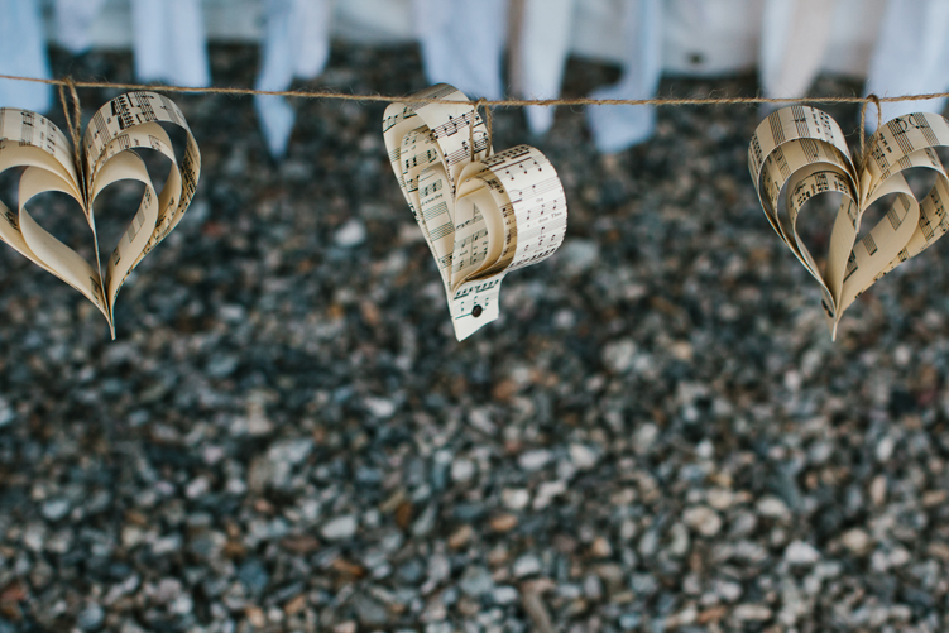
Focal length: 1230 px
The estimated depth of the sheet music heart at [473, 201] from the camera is 47.7 centimeters.
